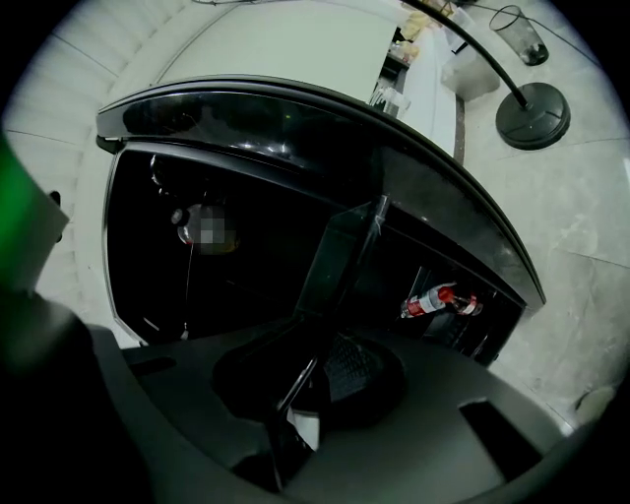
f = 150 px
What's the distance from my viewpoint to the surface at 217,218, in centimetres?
Roughly 26.6 cm.
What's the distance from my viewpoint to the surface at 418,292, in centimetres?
Roughly 45.2 cm.
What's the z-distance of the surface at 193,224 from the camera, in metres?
Roughly 0.229 m.
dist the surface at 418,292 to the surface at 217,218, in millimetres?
Roughly 637 mm.
